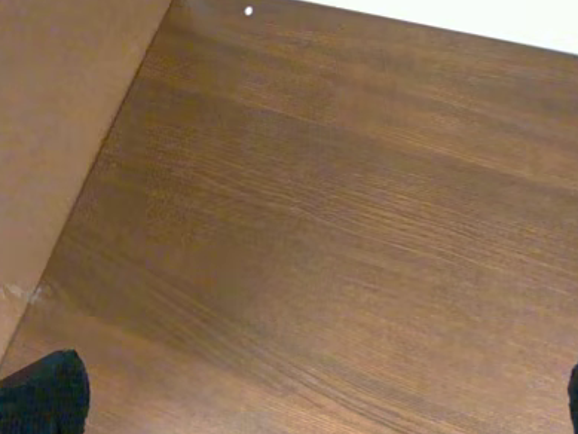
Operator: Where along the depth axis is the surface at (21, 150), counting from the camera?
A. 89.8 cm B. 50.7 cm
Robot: B.
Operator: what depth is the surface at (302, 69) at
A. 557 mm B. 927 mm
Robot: A.
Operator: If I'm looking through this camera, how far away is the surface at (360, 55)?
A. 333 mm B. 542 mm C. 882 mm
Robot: B.
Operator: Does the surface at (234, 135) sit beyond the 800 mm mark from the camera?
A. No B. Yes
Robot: A.
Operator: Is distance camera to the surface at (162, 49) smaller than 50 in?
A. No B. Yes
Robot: B.
